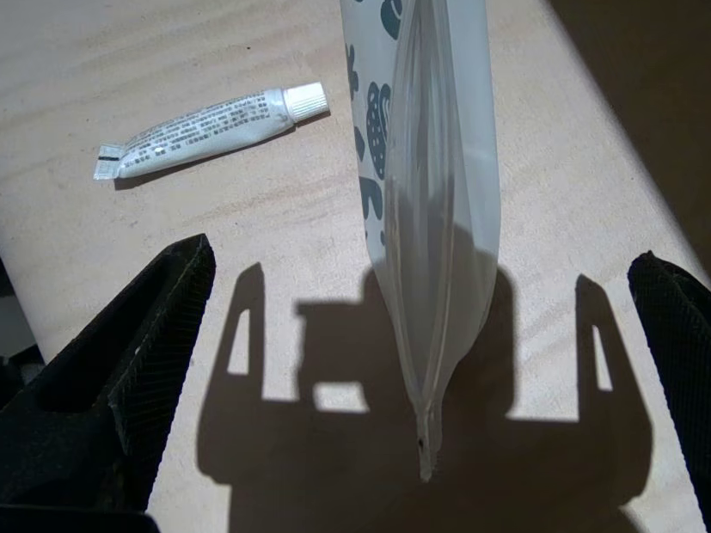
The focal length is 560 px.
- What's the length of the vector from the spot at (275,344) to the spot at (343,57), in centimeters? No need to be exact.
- About 10cm apart.
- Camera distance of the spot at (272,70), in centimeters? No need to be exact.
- 18cm, roughly.
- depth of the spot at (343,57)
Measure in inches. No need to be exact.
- Depth: 7in.
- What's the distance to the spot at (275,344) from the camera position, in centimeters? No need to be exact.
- Depth: 17cm.
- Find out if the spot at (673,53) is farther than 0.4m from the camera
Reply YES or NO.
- NO
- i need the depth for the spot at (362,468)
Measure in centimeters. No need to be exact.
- 17cm from the camera.
